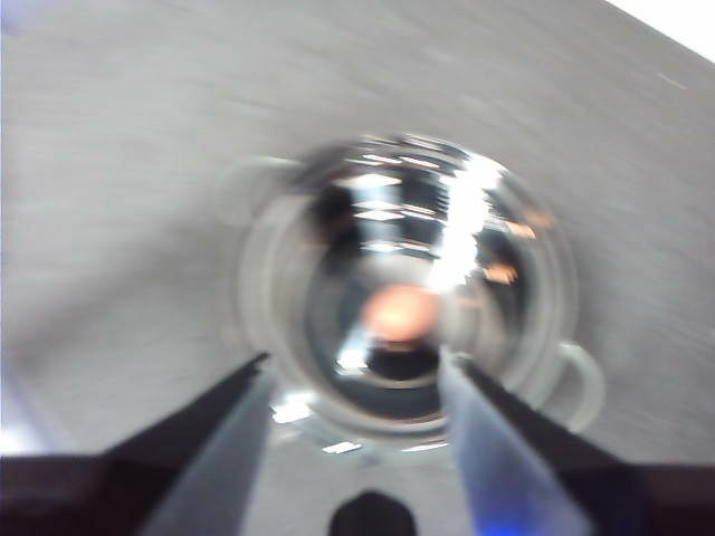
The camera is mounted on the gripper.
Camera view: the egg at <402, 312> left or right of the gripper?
right

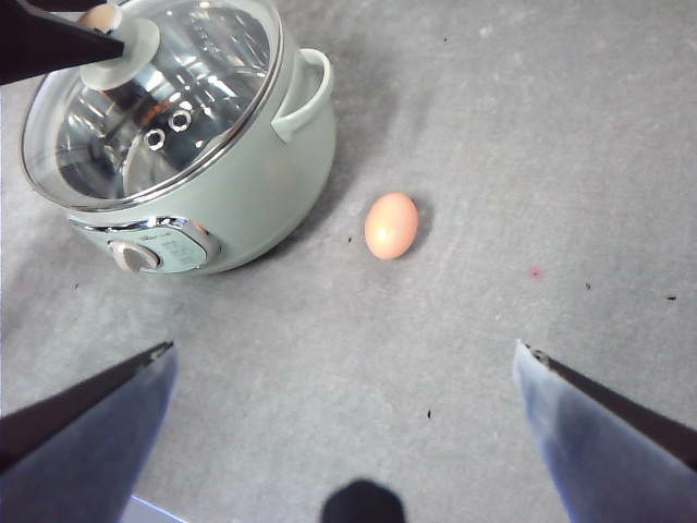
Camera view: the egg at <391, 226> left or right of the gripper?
right

